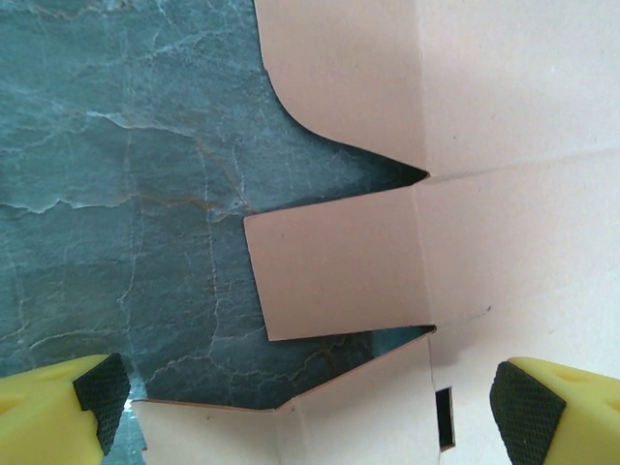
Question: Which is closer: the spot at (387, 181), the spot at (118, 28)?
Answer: The spot at (118, 28) is in front.

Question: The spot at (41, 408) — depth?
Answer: 0.066 m, roughly.

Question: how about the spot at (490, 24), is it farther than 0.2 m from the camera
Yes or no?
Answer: No

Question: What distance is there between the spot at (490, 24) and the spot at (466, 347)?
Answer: Estimated: 0.094 m.

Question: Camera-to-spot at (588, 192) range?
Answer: Close to 0.121 m.

